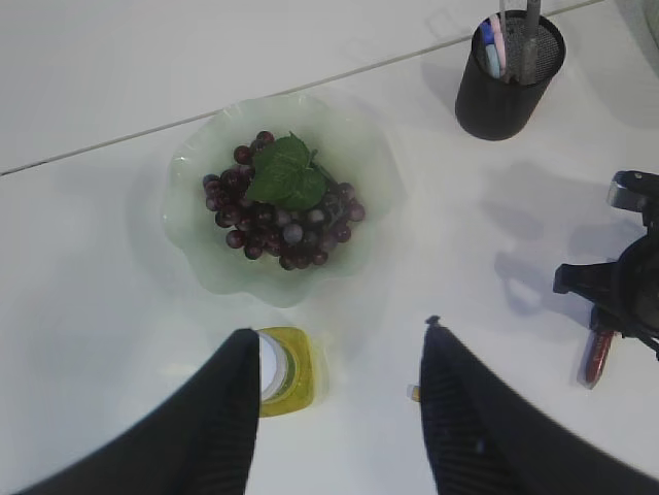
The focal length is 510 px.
Operator: How far is the bottle at column 282, row 369 displaced sideways from the gripper fingers?
Robot: 3.1 cm to the left.
Operator: How far is the bottle at column 282, row 369 displaced vertically from the end effector's aim, in the end effector frame?
Robot: 11.0 cm down.
Operator: How far is the bottle at column 282, row 369 from me, looking through this camera?
Robot: Roughly 29.9 cm.
